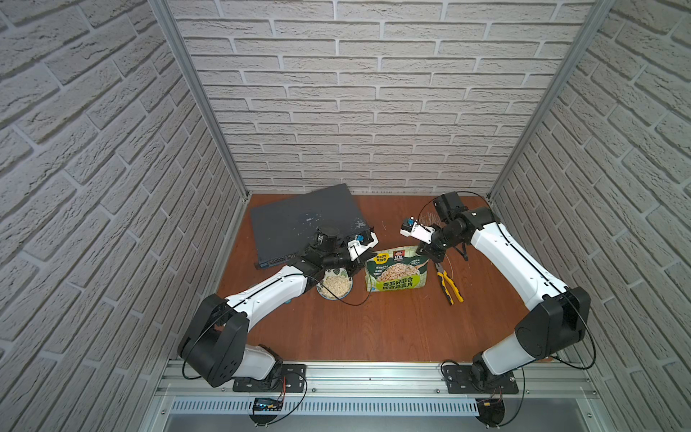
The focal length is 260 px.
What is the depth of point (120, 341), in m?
0.614
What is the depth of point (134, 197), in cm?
64.2
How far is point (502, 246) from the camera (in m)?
0.520
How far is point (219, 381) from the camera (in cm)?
42.8
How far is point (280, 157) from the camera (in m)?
1.120
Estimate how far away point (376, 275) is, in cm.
84.1
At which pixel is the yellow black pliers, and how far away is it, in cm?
(443, 275), 95.4 cm
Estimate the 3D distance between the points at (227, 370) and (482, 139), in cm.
110.5
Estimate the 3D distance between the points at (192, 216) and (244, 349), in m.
0.600
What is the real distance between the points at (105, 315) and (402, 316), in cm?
77.8
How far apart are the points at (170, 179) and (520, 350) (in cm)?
98.8
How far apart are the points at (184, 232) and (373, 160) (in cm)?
75.5
